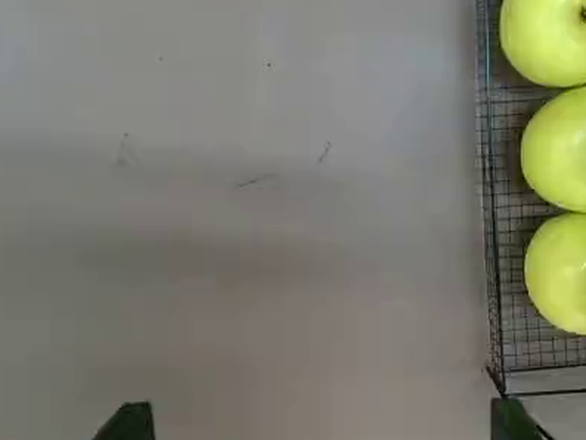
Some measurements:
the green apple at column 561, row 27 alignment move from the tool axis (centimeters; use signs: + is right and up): 16.5, 15.7
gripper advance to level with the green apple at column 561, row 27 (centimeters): 30.8
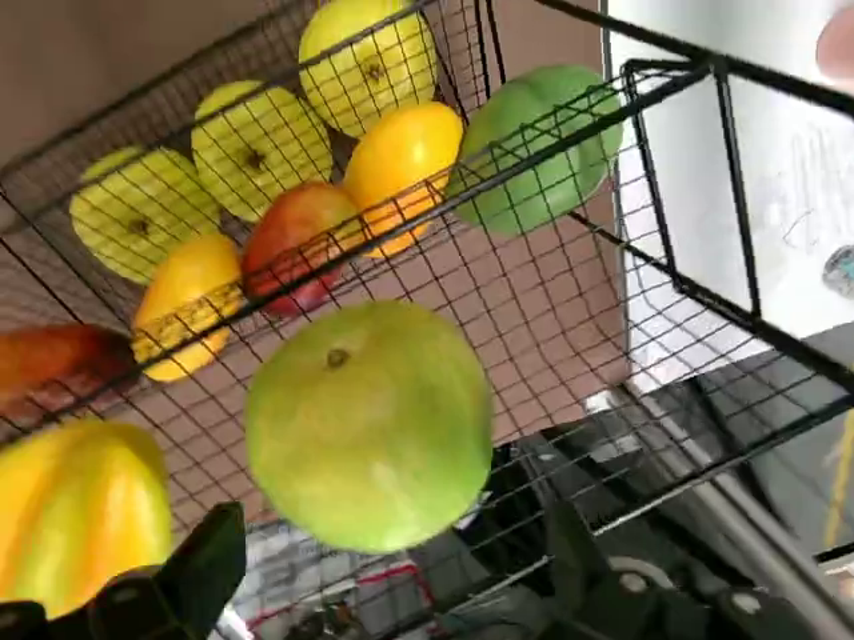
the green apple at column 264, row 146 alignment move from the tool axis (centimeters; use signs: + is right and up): -11.8, 16.1
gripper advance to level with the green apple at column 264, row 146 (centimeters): 25.8
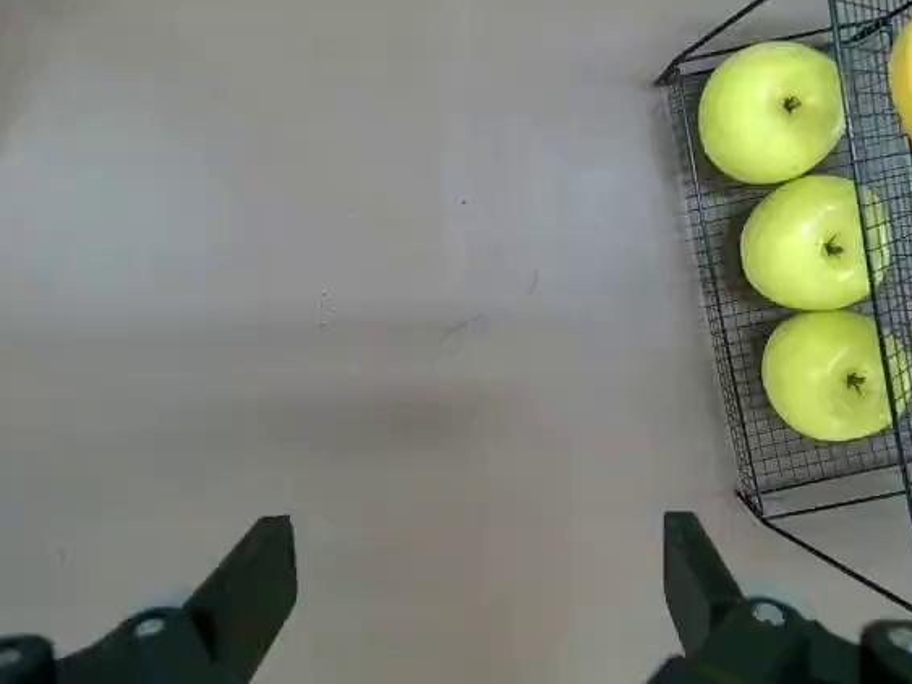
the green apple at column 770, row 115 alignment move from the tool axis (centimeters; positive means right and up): 19.5, 15.3
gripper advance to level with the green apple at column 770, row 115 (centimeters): 33.1
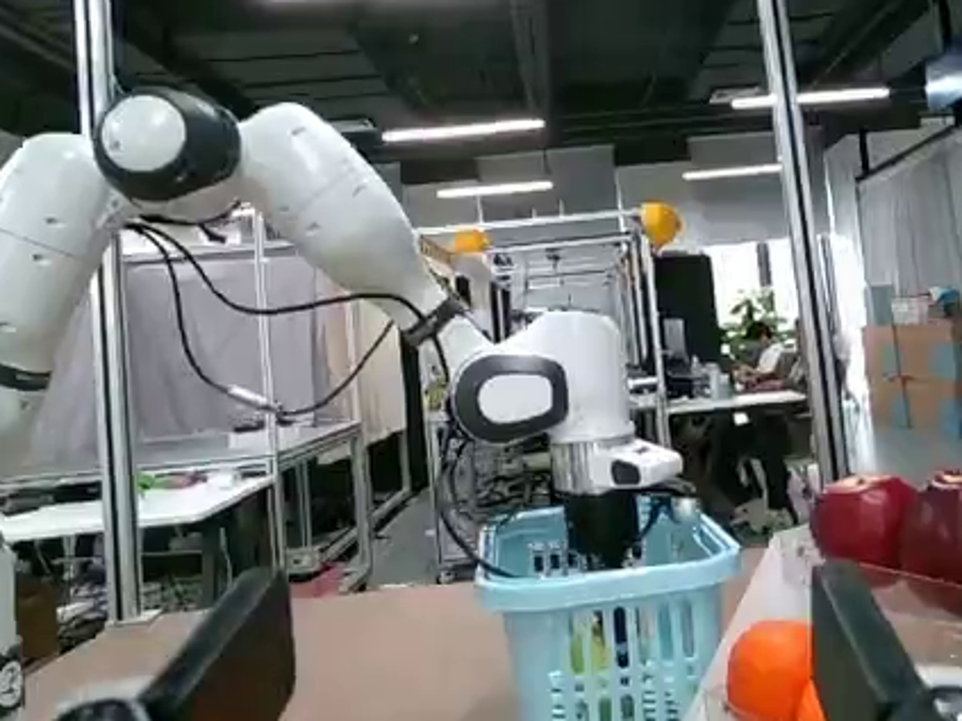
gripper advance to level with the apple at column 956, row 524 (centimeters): 35.6
